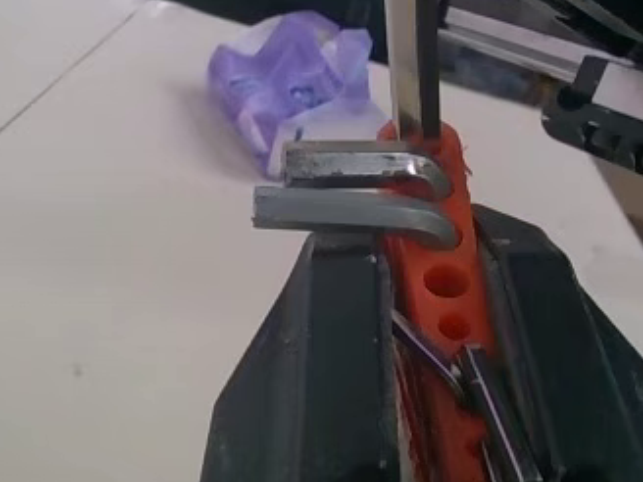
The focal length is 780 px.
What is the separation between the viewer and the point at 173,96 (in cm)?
48.5

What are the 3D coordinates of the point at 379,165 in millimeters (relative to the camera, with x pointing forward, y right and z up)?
(84, 6, 8)

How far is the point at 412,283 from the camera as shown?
8.1 cm

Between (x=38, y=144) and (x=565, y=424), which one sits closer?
(x=565, y=424)

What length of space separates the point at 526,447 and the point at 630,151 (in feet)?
0.194

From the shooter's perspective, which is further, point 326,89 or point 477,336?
point 326,89

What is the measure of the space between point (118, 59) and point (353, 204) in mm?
470

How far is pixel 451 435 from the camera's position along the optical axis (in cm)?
7.2

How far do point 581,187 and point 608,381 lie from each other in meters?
0.526

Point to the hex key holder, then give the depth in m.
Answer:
[438,283], 0.083 m

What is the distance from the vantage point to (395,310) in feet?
0.271

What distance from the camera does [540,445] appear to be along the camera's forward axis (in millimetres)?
62

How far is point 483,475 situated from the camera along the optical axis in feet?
0.227

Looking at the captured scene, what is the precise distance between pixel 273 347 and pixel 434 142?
32mm

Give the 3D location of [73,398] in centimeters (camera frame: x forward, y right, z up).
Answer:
(25.9, -8.1, -5.1)

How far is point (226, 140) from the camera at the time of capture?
1.497 ft

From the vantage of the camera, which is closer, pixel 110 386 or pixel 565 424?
pixel 565 424

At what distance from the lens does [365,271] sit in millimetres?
75
